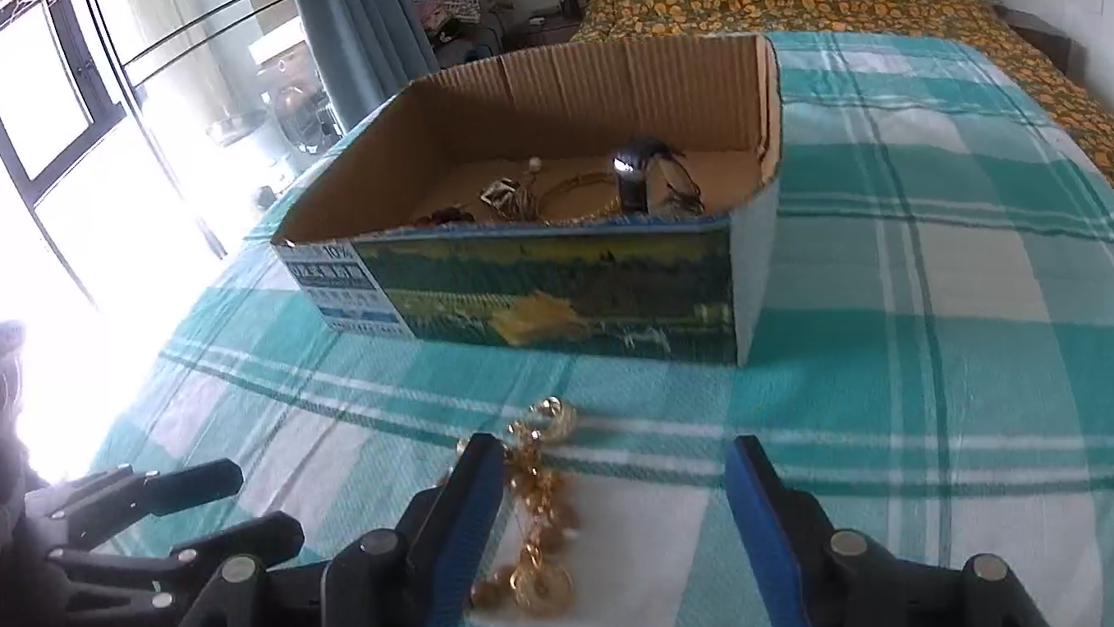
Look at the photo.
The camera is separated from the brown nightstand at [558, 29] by 214.2 centimeters.
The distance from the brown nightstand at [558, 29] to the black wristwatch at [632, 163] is 230.0 centimeters.
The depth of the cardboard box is 22.0 centimeters.
